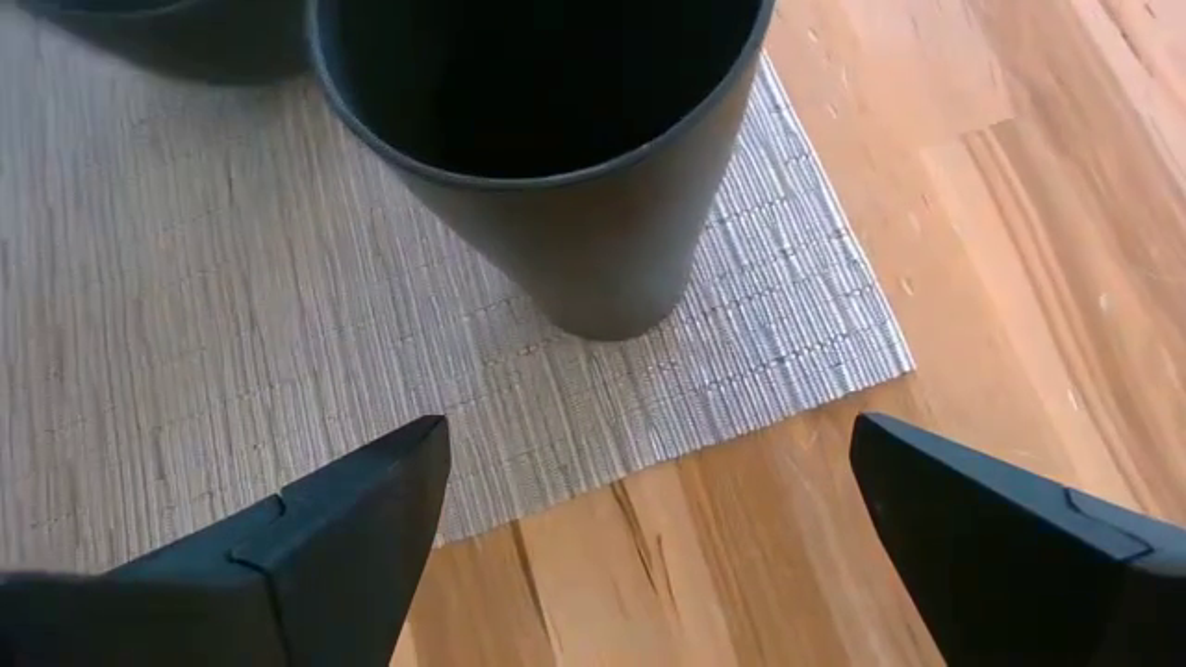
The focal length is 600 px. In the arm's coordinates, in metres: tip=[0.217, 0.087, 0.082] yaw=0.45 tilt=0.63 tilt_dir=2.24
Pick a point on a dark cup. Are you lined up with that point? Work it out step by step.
Dark cup: at (549, 110)
Going straight down, the gripper lands at: (683, 463)
Offset right in the picture: about -0.033 m
Offset up in the picture: about 0.098 m
Picture right, in the arm's axes = (cos(yaw), sin(yaw)) = (cos(0.45), sin(0.45)) = (0.900, 0.435)
Picture up, in the arm's axes = (-sin(yaw), cos(yaw)) = (-0.435, 0.900)
Move = offset right * picture right + offset up * picture up = -0.033 * (0.900, 0.435) + 0.098 * (-0.435, 0.900) = (-0.072, 0.074) m
Goal = tip + move = (0.217, 0.087) + (-0.072, 0.074) = (0.145, 0.161) m
Length of the move = sqrt((-0.072)^2 + 0.074^2) = 0.103 m
Lined up (within 0.02 m)? 0.103 >= 0.02, so no
